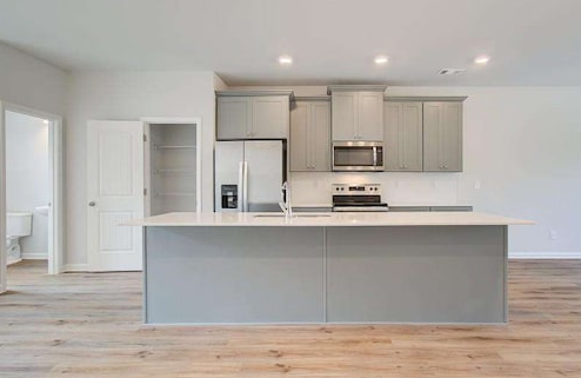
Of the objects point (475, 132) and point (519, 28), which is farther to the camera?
point (475, 132)

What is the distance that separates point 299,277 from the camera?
296 cm

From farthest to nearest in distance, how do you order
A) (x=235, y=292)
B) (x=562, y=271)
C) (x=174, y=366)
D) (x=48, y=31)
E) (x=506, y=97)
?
1. (x=506, y=97)
2. (x=562, y=271)
3. (x=48, y=31)
4. (x=235, y=292)
5. (x=174, y=366)

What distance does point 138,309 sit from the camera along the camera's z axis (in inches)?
135

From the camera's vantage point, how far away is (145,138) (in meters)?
4.93

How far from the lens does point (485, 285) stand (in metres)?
2.84

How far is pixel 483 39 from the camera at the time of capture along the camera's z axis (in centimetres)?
349

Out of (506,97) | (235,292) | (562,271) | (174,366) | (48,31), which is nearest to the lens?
(174,366)

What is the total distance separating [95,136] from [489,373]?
16.6 ft

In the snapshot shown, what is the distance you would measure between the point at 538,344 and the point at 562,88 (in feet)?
14.8

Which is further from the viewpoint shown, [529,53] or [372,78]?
[372,78]

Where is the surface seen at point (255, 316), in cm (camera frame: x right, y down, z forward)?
(-28, 106, 297)

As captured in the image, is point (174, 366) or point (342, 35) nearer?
point (174, 366)

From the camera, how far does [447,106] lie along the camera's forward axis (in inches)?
195

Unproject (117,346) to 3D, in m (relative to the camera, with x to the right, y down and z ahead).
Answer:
(-1.24, 1.14, 2.66)

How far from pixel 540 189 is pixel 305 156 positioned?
3672mm

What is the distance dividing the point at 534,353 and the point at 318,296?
1.59 meters

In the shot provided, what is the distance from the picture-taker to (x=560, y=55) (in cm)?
388

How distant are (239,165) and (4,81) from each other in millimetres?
2625

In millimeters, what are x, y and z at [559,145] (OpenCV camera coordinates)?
(4158, -672, 5171)

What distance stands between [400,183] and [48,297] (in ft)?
15.1

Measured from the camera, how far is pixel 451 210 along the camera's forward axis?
4.94 meters

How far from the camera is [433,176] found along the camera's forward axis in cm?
530
